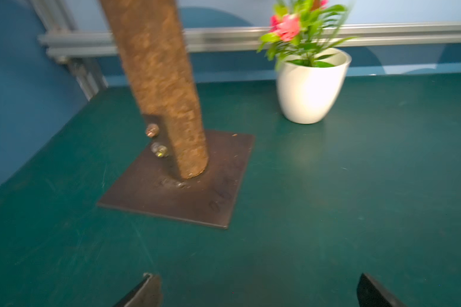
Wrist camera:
Estimate the left/right move needed to align the gripper with the flat square steel plate at (221, 192). 4.0 centimetres to the left.
How far ahead along the tool axis is the flat square steel plate at (221, 192) from the TCP? Approx. 10.6 centimetres.
